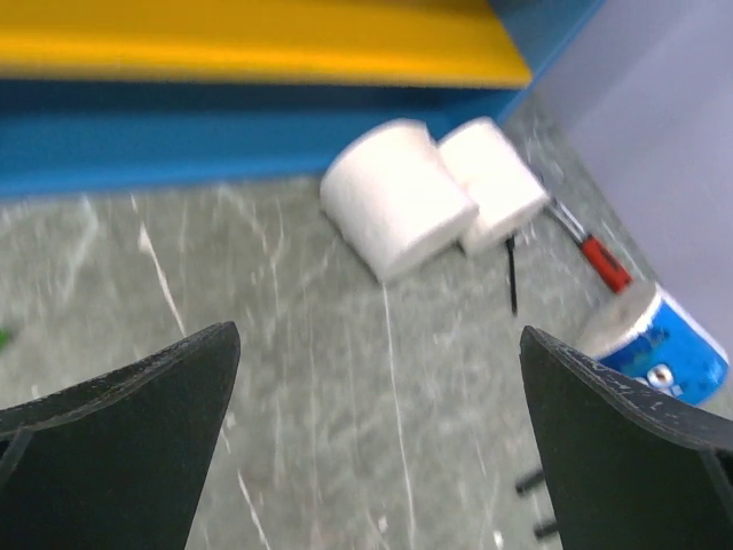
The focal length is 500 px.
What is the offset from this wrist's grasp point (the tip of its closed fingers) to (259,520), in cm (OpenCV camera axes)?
(-7.9, 15.7, 20.5)

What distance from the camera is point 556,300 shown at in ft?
1.853

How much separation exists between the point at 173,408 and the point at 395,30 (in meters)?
0.419

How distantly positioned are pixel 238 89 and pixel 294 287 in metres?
0.223

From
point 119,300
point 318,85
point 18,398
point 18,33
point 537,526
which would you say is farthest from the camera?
point 318,85

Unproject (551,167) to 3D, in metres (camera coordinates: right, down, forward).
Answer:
(0.261, -0.151, 0.681)

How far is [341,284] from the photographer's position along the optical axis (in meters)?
0.469

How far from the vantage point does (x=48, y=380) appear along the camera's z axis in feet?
1.143

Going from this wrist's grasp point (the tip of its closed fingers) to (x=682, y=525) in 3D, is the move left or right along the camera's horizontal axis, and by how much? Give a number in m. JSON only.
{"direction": "right", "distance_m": 0.040}

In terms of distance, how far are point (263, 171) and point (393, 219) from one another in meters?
0.149

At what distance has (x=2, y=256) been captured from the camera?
37.4 cm

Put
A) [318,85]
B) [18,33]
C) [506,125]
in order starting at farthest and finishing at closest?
[506,125] > [318,85] > [18,33]

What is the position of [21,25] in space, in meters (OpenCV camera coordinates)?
(-0.202, -0.146, 0.301)

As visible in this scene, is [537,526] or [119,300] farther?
[537,526]

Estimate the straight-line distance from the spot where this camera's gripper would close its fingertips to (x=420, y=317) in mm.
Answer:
340

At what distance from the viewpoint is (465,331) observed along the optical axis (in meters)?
0.496

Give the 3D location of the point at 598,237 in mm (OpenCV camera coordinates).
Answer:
(315, -51, 652)

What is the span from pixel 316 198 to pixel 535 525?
369 millimetres

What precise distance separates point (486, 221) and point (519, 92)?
0.155m

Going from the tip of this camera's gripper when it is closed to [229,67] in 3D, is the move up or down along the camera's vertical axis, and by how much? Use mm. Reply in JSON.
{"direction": "up", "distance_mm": 164}

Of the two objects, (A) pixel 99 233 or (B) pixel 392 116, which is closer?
(A) pixel 99 233

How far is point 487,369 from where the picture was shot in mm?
485

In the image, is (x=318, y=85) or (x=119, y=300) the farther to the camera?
(x=318, y=85)

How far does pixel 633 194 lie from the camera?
68.2 cm

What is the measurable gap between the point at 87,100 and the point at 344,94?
0.258 m

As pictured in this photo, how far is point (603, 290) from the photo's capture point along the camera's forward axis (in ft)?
1.984

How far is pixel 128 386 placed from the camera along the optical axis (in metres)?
0.095
